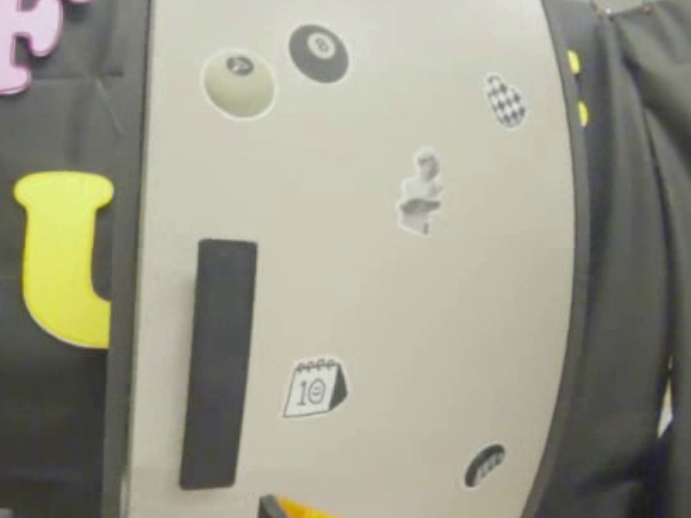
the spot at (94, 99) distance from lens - 91 centimetres
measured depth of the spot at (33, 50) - 88 centimetres
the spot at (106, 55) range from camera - 93 centimetres
